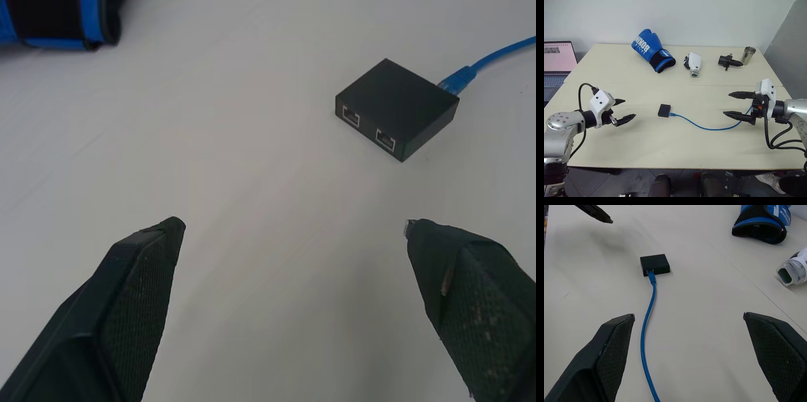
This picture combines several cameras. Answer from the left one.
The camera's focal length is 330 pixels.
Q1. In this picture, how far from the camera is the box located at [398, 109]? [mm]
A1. ~194 mm

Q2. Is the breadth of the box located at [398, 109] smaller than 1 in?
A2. No

